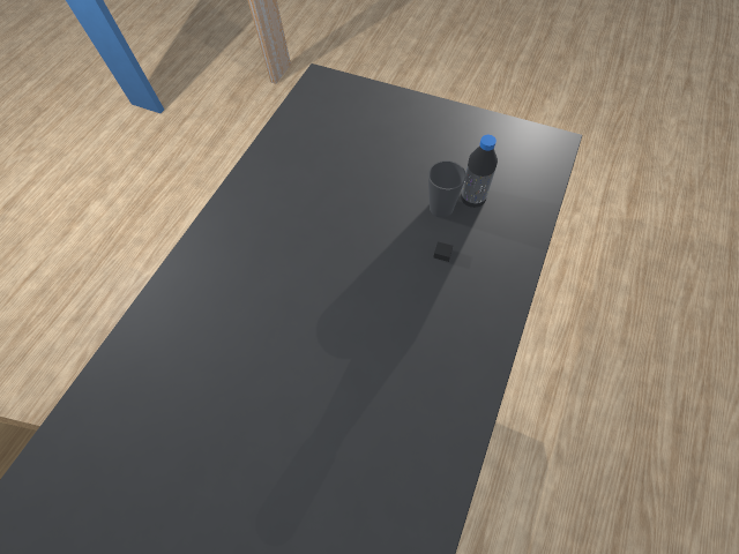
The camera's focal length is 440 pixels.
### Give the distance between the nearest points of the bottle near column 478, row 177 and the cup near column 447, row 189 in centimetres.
1.3 centimetres

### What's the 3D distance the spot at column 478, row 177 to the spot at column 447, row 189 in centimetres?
8.1 centimetres

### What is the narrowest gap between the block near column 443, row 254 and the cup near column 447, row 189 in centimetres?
7.6 centimetres

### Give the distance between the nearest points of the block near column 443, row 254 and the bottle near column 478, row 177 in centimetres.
12.7 centimetres

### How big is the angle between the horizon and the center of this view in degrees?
62 deg

